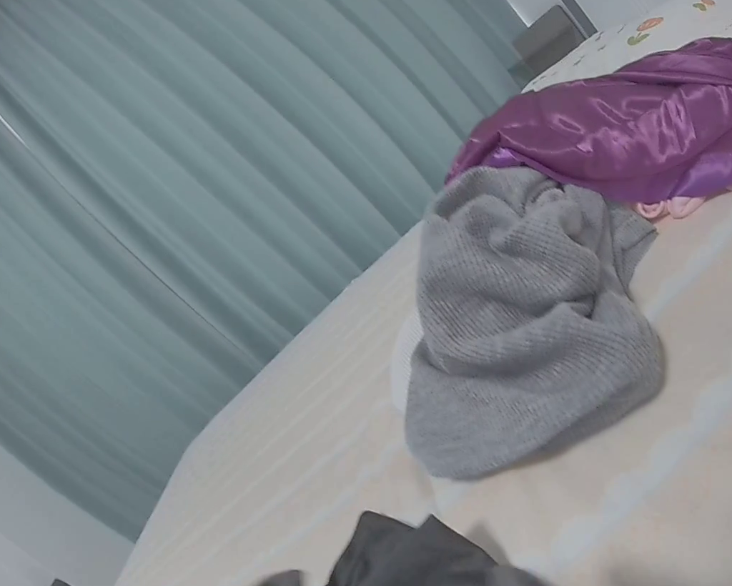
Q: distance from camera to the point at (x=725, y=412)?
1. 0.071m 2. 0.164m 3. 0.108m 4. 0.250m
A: 3. 0.108m
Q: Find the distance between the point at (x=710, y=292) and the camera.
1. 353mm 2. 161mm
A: 2. 161mm
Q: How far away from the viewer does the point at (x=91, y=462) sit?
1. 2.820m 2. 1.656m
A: 2. 1.656m
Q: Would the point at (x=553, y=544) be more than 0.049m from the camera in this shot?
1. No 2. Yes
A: 2. Yes
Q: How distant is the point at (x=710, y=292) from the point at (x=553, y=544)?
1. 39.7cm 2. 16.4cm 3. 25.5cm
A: 2. 16.4cm
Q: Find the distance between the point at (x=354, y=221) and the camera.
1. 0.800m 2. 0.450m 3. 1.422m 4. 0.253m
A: 3. 1.422m
